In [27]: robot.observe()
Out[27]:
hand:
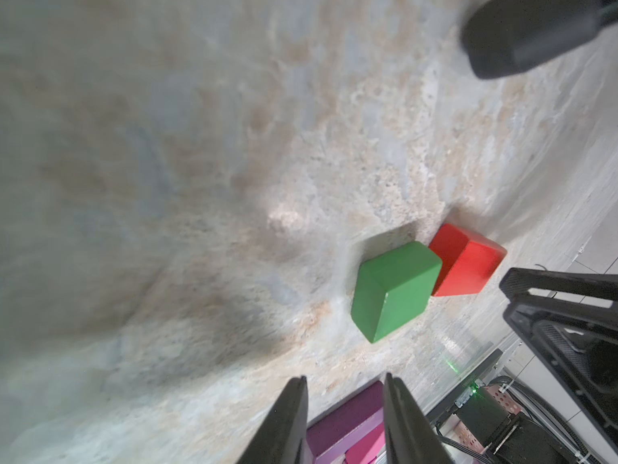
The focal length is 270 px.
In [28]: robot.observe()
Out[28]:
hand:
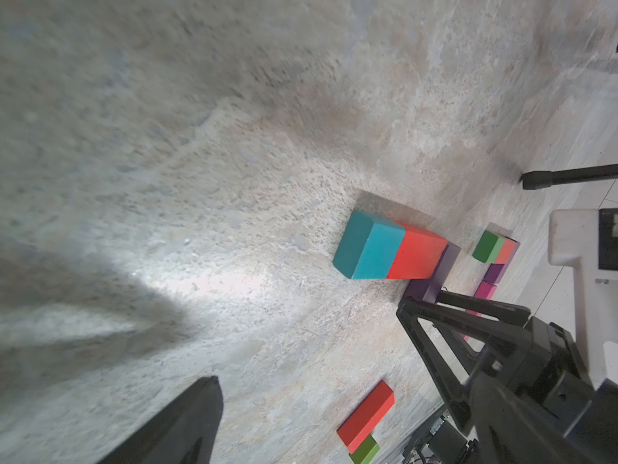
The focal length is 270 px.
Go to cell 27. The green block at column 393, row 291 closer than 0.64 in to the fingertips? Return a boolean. false
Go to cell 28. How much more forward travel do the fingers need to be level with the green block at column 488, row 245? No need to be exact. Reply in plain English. 7 in more.
